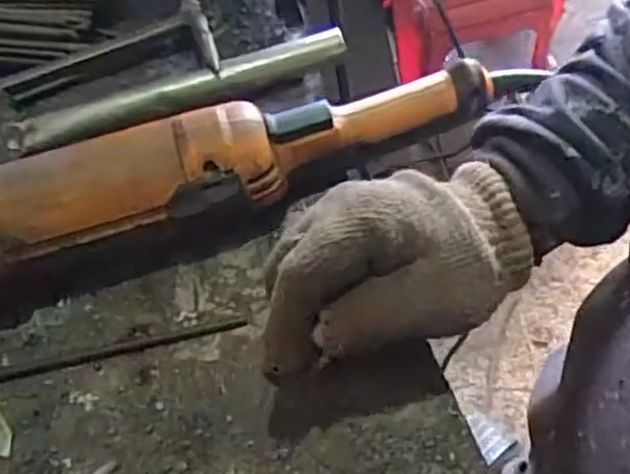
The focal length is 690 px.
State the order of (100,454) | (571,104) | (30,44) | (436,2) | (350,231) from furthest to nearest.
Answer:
(436,2) > (30,44) > (100,454) > (571,104) > (350,231)

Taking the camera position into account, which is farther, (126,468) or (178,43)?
(178,43)

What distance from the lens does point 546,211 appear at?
0.316m

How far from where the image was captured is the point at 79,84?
473mm

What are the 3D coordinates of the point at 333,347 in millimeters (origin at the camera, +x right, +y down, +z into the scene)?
(8, 46, 292)

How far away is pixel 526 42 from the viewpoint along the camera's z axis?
151.2cm

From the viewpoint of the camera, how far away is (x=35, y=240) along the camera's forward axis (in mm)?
355

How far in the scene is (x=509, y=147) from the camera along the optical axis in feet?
1.076

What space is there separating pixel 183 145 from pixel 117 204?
4.6 cm

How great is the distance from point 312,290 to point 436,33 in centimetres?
125.1

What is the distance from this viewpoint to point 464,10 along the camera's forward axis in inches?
55.83

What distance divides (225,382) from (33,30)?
27.3 centimetres

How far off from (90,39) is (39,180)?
15.9 cm

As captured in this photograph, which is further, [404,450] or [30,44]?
[30,44]

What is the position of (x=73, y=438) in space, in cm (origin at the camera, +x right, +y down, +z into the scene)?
(-12.5, 10.4, 36.1)

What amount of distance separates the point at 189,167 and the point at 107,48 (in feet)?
0.540

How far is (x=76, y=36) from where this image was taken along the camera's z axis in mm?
469

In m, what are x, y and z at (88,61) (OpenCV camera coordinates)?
(-0.154, -0.119, 0.470)

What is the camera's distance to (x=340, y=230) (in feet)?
0.960

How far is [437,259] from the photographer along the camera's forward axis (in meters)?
0.288

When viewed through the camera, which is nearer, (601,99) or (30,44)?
(601,99)

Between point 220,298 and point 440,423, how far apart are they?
0.137m

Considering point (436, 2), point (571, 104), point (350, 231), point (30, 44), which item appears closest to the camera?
point (350, 231)
